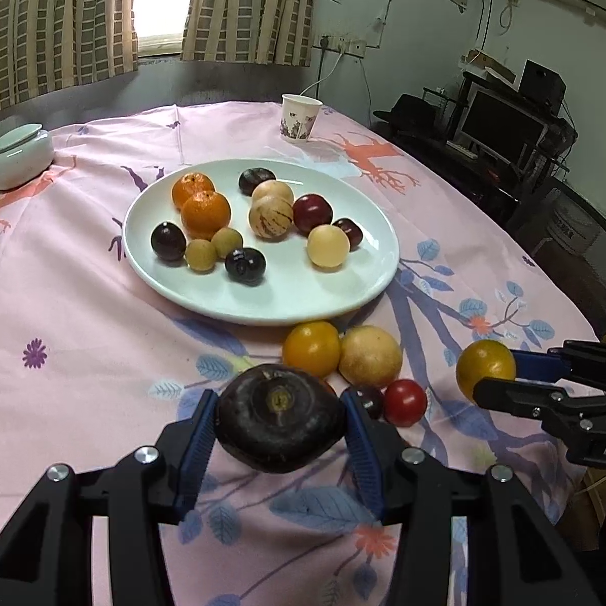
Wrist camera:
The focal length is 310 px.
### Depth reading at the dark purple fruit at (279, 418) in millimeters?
104 millimeters.

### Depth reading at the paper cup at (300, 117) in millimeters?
456 millimeters.

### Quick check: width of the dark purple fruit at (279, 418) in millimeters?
44 millimeters.

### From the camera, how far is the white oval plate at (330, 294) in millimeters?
255 millimeters.

